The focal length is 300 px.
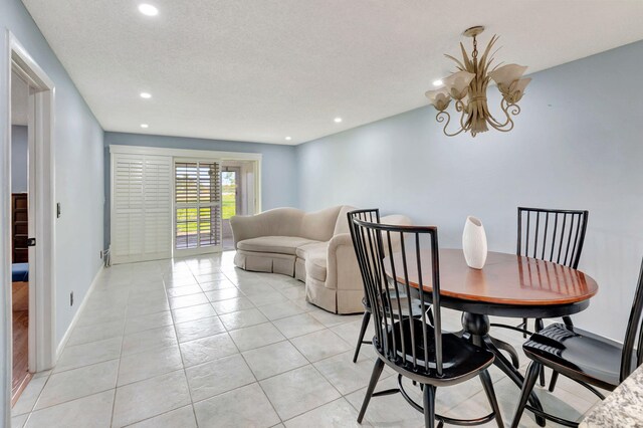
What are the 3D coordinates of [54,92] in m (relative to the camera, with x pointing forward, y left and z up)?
(2.26, 1.99, 0.90)

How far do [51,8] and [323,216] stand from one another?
3740 millimetres

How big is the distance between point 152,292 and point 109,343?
135 cm

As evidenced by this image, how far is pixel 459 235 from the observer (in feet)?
11.7

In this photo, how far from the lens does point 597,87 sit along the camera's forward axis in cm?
250

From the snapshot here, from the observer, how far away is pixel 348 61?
8.59 feet

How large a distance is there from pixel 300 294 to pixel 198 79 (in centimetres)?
262

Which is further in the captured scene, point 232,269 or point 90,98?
point 232,269

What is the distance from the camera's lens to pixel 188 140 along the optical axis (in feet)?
19.9

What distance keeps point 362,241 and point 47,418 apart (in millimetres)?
1968

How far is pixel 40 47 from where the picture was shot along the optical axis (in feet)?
6.88

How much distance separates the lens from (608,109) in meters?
2.44

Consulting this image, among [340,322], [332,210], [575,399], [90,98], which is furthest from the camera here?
[332,210]

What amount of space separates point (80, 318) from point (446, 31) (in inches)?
161

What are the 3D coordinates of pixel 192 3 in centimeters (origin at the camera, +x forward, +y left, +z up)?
(182, 78, 127)

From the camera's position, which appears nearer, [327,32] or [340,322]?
[327,32]

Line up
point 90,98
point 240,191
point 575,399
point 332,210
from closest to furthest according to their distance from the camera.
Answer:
point 575,399, point 90,98, point 332,210, point 240,191

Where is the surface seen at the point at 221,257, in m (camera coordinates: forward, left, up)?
(5.91, 1.95, -0.85)

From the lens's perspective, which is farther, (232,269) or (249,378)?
(232,269)

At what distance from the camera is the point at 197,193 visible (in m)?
6.13

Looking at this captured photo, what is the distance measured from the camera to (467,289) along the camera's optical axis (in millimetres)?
1413

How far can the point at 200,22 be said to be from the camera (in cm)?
203

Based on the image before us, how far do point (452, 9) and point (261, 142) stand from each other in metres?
5.25
